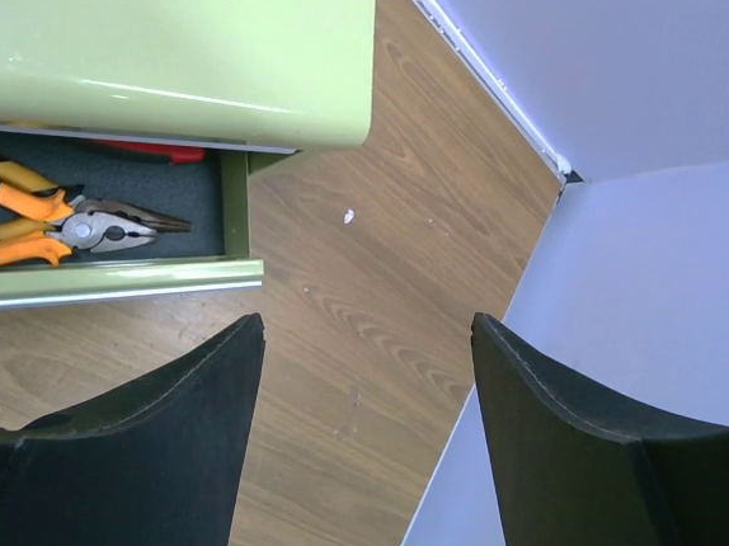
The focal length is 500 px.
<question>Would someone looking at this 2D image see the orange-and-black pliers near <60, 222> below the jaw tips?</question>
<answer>nope</answer>
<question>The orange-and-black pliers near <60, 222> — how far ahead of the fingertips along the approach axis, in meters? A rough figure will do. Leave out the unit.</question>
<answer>0.12</answer>
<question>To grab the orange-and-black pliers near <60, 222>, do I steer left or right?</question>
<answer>left</answer>
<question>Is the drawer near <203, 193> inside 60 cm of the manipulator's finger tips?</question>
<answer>yep</answer>
